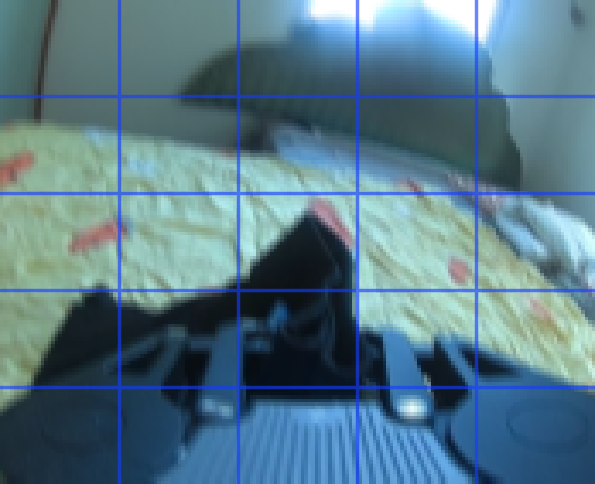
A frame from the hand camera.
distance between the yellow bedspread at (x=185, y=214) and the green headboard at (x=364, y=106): 126.3 cm
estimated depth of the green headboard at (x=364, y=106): 147.6 cm
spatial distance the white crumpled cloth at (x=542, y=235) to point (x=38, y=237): 119.7 cm
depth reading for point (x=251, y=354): 9.4 cm
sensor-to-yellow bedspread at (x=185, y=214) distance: 47.9 cm
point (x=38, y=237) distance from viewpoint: 32.3 cm
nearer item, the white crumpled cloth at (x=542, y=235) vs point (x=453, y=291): point (x=453, y=291)
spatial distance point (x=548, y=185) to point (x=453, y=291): 193.9 cm
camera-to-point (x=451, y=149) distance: 168.6 cm
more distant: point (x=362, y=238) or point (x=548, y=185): point (x=548, y=185)
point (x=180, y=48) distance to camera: 121.3 cm
